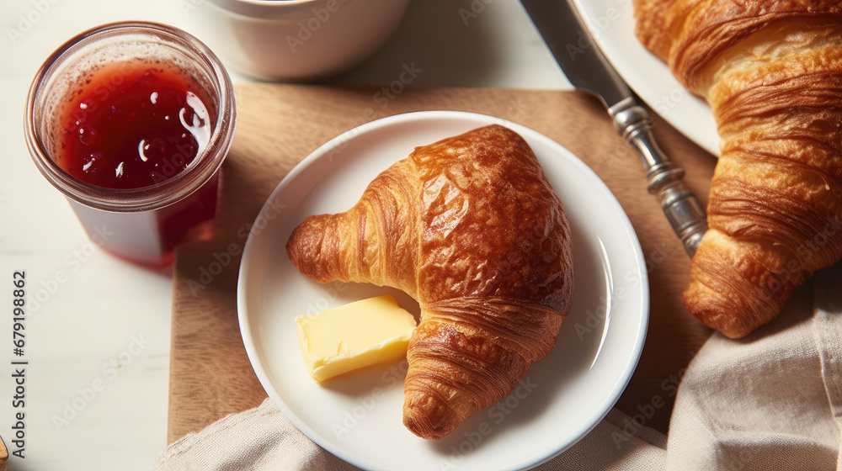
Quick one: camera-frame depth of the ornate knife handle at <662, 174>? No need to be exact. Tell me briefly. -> I'd estimate 385 mm.
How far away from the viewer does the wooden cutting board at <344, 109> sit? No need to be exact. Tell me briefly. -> 398 mm, roughly.
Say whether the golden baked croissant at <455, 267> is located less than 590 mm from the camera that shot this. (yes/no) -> yes
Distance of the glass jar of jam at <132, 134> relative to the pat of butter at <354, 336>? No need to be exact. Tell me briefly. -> 107 mm
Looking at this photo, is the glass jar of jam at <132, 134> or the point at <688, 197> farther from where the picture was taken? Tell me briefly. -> The point at <688, 197> is farther.
